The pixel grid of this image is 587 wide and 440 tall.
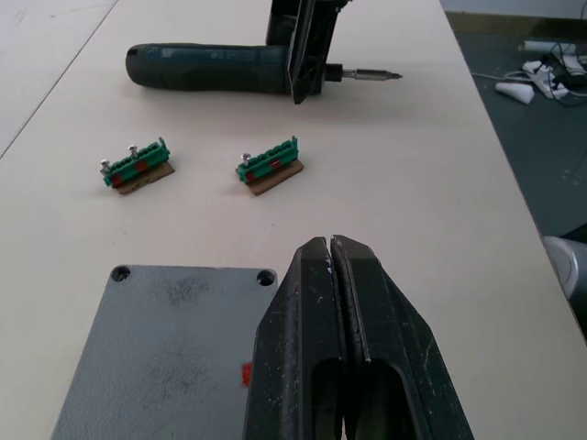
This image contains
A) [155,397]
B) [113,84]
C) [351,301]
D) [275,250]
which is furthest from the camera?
[113,84]

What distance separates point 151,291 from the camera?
0.15 m

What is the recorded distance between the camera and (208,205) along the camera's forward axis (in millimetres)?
244

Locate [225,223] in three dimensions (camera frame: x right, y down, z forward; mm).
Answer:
(-44, 3, 235)

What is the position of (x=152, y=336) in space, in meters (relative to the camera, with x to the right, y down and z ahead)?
(-0.053, 0.045, 0.135)

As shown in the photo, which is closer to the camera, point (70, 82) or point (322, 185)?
point (322, 185)

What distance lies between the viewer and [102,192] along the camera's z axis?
249mm

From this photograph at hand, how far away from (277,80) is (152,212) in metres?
0.14

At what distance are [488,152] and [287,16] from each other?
19.6 cm

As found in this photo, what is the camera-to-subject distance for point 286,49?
11.10 inches

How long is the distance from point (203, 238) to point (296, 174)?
8.1cm

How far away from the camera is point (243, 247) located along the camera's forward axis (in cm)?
22.4

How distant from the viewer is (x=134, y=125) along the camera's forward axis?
0.29 metres

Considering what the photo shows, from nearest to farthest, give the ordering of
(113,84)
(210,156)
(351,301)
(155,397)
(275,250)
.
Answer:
1. (351,301)
2. (155,397)
3. (275,250)
4. (210,156)
5. (113,84)

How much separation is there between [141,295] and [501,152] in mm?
272

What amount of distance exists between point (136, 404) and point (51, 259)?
0.454 feet

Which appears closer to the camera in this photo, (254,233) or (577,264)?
(254,233)

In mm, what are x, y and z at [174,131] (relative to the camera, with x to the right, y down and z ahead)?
(-94, -69, 287)

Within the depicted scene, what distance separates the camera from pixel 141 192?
250 millimetres

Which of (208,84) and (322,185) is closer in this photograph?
(322,185)

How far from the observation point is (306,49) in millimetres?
262

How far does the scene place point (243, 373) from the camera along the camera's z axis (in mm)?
128
